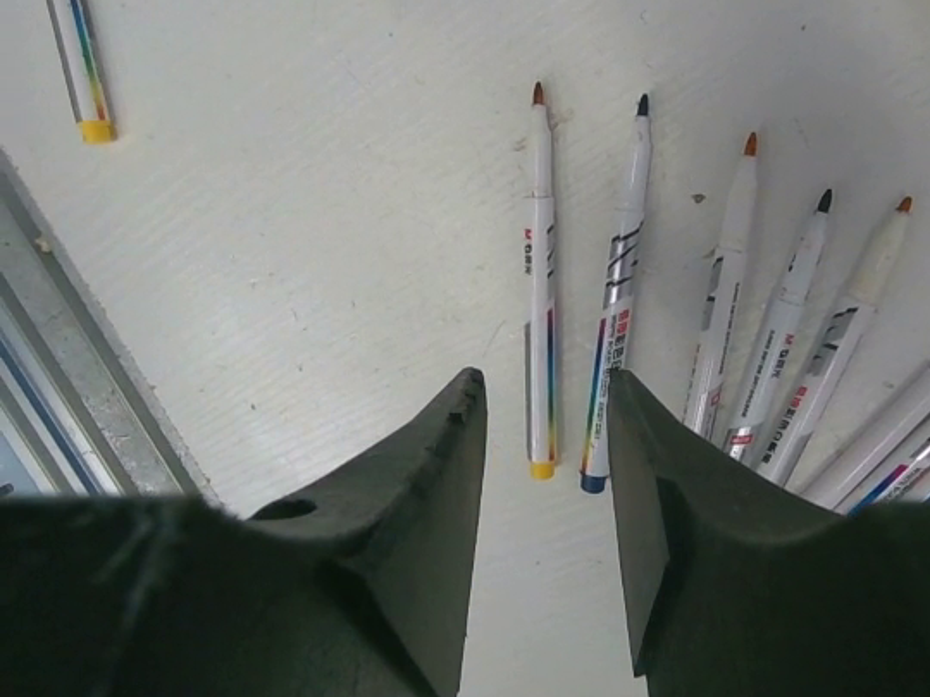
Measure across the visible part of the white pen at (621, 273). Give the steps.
True size ≈ 13.5 cm
Endpoints: (591, 493), (647, 94)
Size in pixels = √((647 − 591)² + (493 − 94)²) = 403 px
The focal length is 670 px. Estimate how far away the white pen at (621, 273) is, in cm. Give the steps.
Depth = focal length × true size ÷ size in pixels = 670 × 13.5 ÷ 403 = 22.4 cm
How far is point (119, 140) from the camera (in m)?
0.253
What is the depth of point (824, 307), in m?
0.211
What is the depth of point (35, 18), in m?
0.249
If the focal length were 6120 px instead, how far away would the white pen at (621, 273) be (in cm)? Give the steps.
Depth = focal length × true size ÷ size in pixels = 6120 × 13.5 ÷ 403 = 205.0 cm
